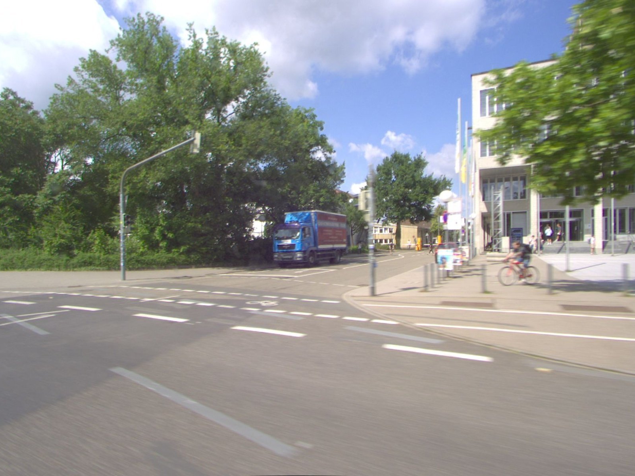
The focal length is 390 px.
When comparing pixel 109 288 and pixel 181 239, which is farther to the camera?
pixel 181 239

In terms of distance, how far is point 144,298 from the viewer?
1112cm

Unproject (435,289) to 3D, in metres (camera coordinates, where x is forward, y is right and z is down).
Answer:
(13.40, 3.99, 1.68)

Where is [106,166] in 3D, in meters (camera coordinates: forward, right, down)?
(28.83, -16.01, -5.22)

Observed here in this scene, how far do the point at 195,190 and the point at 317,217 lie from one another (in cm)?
888

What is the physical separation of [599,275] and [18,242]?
1347 inches

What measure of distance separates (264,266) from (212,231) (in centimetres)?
440

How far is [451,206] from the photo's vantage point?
2141 centimetres

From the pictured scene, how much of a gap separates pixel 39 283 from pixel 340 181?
136ft

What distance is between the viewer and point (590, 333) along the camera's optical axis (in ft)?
23.6

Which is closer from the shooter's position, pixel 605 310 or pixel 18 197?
pixel 605 310

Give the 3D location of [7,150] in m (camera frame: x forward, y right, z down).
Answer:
(28.77, -23.81, -6.43)

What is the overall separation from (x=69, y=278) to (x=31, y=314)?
11456mm

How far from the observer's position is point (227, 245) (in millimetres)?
27892

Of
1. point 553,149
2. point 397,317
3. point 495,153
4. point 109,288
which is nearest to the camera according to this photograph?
point 397,317

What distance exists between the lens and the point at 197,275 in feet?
70.1

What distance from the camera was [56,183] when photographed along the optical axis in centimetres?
2573

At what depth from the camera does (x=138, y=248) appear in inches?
1039

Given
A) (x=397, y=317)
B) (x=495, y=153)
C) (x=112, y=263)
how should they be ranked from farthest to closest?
(x=112, y=263)
(x=495, y=153)
(x=397, y=317)

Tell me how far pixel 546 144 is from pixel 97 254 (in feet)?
76.9

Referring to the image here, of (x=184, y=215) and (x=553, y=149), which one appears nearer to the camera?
(x=553, y=149)

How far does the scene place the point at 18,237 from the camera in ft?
83.0

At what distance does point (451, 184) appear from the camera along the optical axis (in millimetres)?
77935
